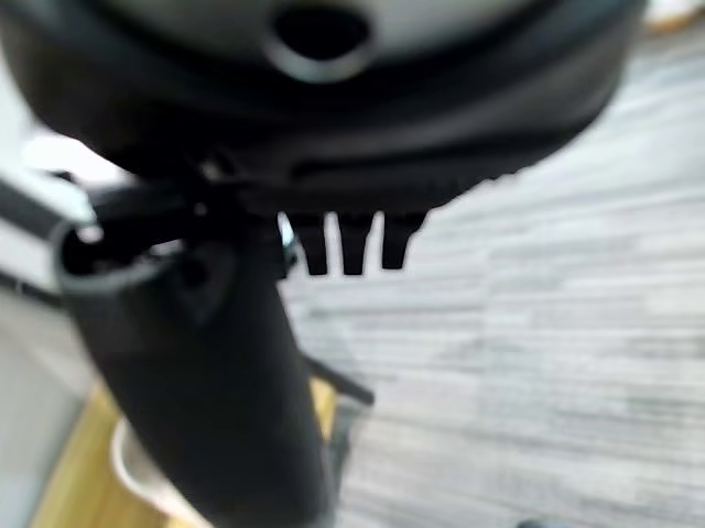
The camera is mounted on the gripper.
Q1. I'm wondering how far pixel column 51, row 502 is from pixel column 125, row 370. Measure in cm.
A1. 52.7 cm

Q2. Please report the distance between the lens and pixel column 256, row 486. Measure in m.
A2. 0.090 m

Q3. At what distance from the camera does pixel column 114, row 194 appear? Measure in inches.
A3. 2.4 in

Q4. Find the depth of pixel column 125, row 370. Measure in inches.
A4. 2.6 in

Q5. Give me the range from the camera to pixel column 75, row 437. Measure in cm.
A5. 43.6 cm

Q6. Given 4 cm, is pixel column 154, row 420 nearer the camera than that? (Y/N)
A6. N

